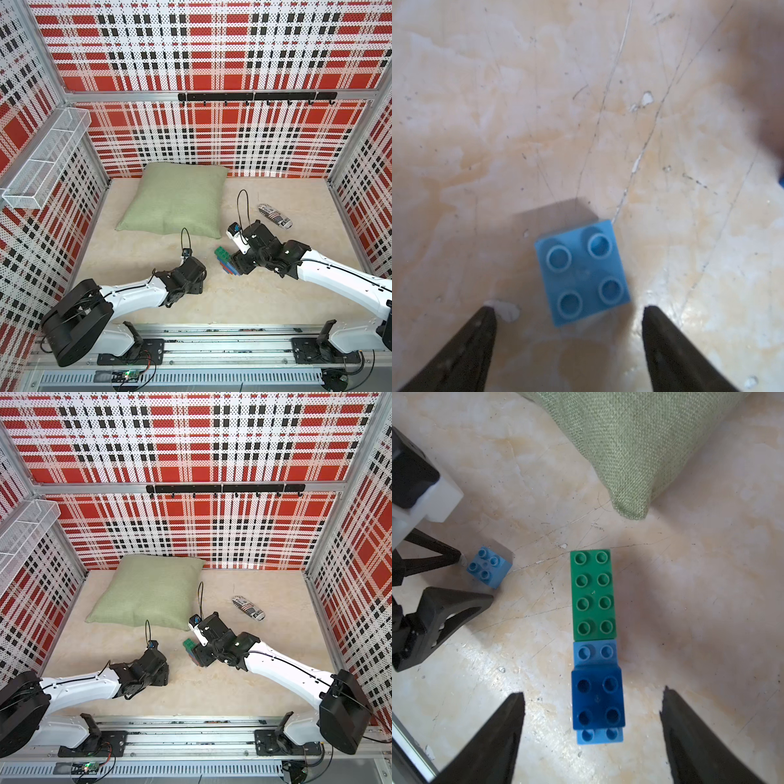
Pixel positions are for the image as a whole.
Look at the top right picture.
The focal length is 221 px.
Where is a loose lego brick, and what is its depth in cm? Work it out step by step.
Pixel: (582, 274)
Edge pixels: (544, 283), (622, 263)
Apparent size = sqrt((622 - 544)^2 + (283 - 263)^2) = 81 px
True size ≈ 3.1 cm
Distance from the camera = focal length * true size / apparent size = 221 * 3.1 / 81 = 8.5 cm
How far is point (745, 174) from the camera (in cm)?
11.7
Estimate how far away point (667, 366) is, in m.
0.074
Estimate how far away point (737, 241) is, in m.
0.113
